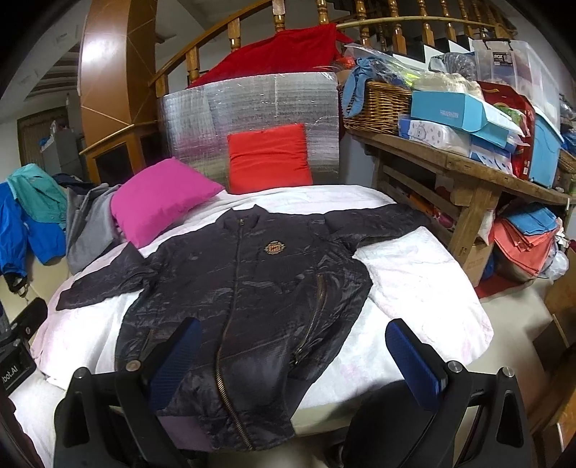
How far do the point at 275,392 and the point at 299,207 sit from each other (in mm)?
611

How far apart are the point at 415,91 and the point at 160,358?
3.026 feet

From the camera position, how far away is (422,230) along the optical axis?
23.63 inches

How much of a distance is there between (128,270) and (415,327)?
665mm

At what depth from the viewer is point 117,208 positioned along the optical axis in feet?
2.069

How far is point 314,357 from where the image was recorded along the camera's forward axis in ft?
0.970

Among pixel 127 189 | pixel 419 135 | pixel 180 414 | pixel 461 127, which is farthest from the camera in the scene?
pixel 127 189

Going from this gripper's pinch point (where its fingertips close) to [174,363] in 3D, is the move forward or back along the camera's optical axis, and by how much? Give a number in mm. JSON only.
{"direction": "back", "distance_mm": 52}

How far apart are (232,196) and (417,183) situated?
2.702 ft

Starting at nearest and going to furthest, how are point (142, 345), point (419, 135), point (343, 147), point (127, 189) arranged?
point (142, 345) < point (419, 135) < point (127, 189) < point (343, 147)

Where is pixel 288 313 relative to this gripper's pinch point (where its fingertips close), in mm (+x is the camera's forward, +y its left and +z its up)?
(192, 5, -54)

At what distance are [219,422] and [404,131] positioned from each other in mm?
927

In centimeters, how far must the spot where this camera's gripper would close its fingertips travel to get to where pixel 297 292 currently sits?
23.7

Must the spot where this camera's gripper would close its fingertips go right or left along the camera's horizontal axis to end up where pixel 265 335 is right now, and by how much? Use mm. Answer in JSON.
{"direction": "left", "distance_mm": 35}

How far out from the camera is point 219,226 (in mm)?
636

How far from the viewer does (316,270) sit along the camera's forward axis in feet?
1.440

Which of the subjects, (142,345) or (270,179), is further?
(270,179)

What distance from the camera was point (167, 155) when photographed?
3.473 feet

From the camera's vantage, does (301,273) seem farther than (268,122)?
No

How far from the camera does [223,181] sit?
119.9cm

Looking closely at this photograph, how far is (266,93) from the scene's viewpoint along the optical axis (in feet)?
3.061

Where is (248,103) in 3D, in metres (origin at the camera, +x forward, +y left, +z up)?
(0.960, 0.227, 0.787)

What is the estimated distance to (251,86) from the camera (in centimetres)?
90.2

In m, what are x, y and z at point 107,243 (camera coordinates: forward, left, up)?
(0.609, 0.682, 0.033)

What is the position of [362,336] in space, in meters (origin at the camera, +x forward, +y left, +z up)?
(0.336, -0.118, -0.139)

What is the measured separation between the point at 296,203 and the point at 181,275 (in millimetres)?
469

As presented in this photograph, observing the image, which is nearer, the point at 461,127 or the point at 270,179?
the point at 461,127
